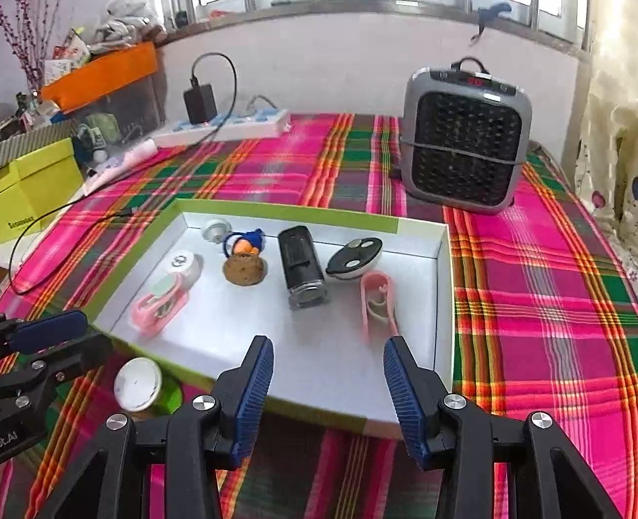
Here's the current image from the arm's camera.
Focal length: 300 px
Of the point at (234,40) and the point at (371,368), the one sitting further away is the point at (234,40).
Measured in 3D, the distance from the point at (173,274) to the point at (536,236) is 33.1 centimeters.
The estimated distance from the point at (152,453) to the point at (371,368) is 13.6 centimeters.
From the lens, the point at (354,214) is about 22.6 centimeters away.
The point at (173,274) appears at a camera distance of 21.2 centimeters.
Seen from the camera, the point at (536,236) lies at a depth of 24.8 centimeters.
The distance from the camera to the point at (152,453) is 6.1 centimeters.
